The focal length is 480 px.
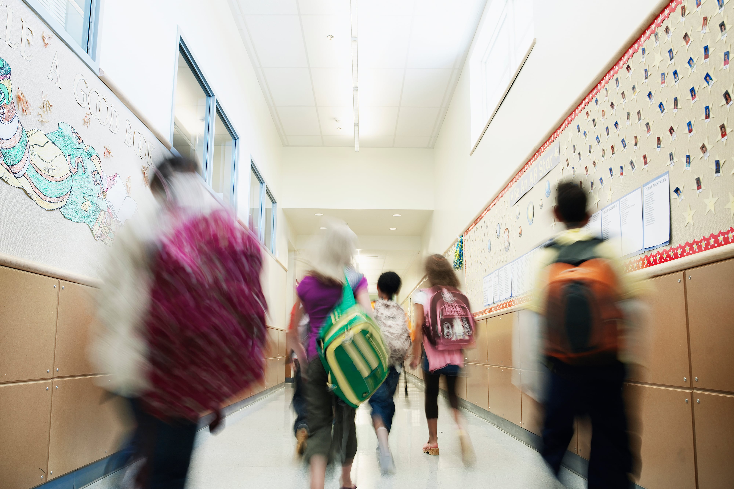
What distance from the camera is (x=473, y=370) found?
18.7 ft

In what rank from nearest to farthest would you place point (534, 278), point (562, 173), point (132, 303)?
point (132, 303), point (534, 278), point (562, 173)

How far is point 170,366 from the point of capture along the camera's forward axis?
110cm

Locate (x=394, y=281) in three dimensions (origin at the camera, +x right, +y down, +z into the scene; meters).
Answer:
(0.20, 0.27, 3.49)

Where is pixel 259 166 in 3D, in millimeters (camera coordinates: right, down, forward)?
(-1699, -1236, 7609)

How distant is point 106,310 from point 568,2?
133 inches

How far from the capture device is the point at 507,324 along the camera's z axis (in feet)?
14.1

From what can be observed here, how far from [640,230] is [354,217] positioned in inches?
327

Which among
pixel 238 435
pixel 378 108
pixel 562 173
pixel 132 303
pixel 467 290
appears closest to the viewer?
pixel 132 303

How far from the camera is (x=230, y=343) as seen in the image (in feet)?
3.84

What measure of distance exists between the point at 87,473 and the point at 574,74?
3685mm

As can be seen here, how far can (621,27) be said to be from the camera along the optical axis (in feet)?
8.25

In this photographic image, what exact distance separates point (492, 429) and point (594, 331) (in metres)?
3.34

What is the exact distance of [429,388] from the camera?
312 centimetres

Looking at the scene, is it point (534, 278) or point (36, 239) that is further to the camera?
point (36, 239)

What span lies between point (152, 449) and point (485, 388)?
4.45m

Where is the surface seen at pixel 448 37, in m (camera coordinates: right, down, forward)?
(1.08, -2.76, 6.38)

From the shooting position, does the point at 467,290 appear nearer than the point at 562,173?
No

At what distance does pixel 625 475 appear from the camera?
1.43m

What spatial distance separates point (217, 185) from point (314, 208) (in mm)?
4130

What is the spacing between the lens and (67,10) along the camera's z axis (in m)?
2.45

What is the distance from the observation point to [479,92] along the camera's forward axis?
6191mm

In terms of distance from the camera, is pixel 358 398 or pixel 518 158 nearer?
pixel 358 398
